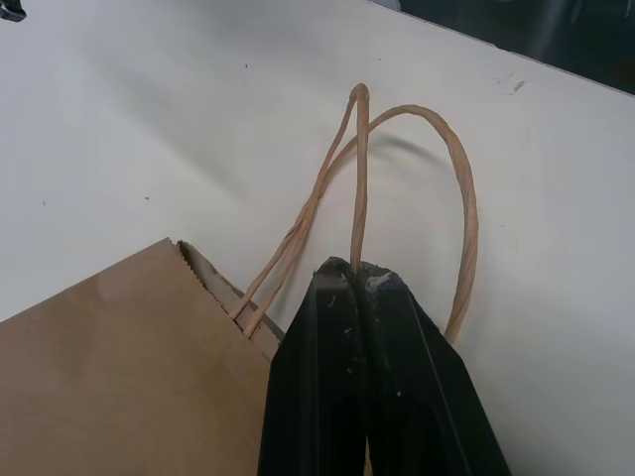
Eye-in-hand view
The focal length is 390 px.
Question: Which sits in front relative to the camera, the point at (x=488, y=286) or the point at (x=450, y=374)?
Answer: The point at (x=450, y=374).

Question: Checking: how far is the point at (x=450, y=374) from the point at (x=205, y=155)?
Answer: Approximately 0.155 m.

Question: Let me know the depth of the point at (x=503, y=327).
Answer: Approximately 0.110 m.

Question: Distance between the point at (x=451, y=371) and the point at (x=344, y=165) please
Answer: Approximately 0.097 m.

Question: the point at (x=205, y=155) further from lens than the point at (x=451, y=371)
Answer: Yes.

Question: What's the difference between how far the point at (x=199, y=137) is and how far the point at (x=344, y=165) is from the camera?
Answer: Approximately 0.044 m.

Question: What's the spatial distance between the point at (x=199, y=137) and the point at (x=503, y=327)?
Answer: Approximately 0.154 m.

